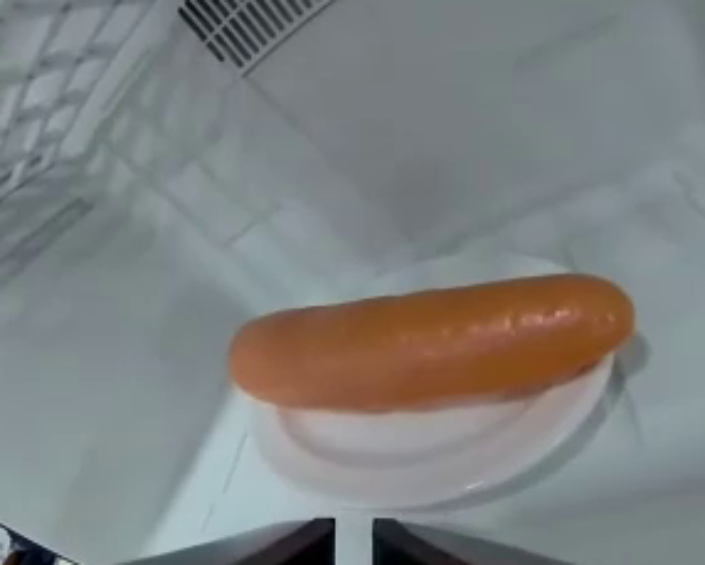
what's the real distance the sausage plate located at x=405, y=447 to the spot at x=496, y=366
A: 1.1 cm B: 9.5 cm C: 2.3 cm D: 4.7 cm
D

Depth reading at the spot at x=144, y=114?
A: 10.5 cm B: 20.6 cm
B

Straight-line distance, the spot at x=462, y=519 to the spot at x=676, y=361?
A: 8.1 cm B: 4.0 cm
A

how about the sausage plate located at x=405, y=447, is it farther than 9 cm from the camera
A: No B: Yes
B

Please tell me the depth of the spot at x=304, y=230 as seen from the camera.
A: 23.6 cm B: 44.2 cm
A

